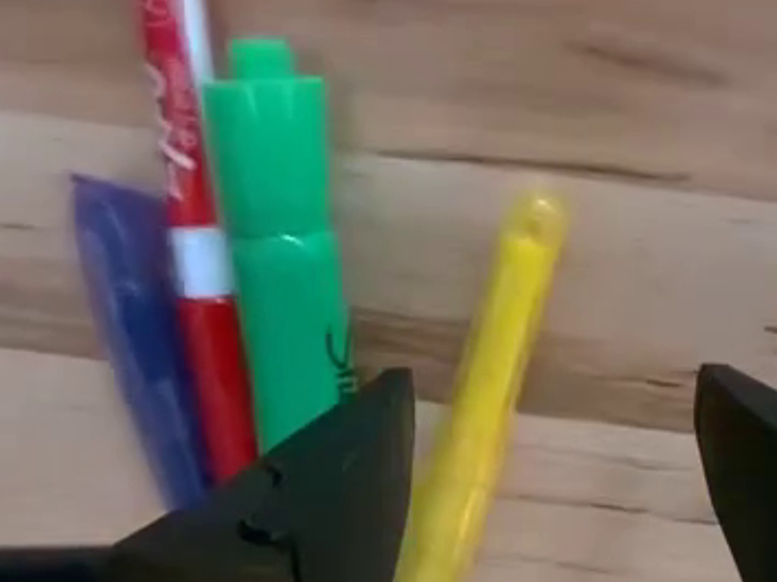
To decrease the gap between the yellow marker seen at 451,501 and the red marker seen at 231,440 by moving only the yellow marker seen at 451,501, do I sweep it left or right in the image?
A) right
B) left
B)
An arrow drawn on the photo from the red marker seen at 231,440 to the yellow marker seen at 451,501 points which way horizontally, right or left?
A) right
B) left
A)
Printing this photo line by line beginning at the top, would the red marker seen at 231,440 start printing later than the teal marker seen at 266,106?
A) no
B) yes
B)
In top-left-origin pixel coordinates, would checking whether the y of the red marker seen at 231,440 exceeds the y of the teal marker seen at 266,106 return true?
A) yes
B) no
A)
